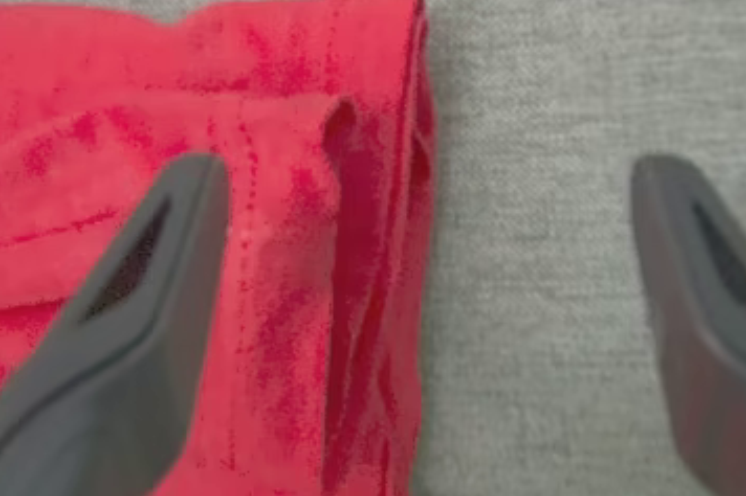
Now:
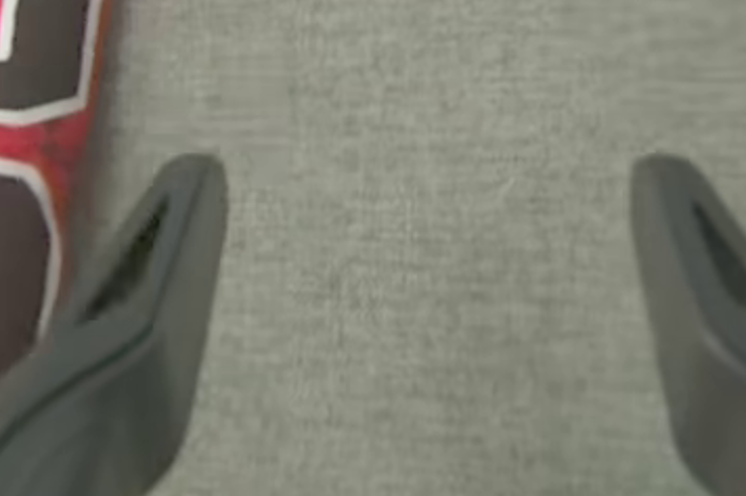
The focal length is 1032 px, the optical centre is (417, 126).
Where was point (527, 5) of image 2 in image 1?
out of view
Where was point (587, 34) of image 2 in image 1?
out of view
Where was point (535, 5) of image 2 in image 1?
out of view
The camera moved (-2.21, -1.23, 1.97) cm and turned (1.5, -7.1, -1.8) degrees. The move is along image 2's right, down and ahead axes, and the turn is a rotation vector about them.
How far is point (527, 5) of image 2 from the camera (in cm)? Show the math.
In image 1: out of view, so can't triangulate
Depth ~ 16.4 cm
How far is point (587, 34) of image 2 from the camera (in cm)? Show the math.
In image 1: out of view, so can't triangulate
Depth ~ 15.9 cm
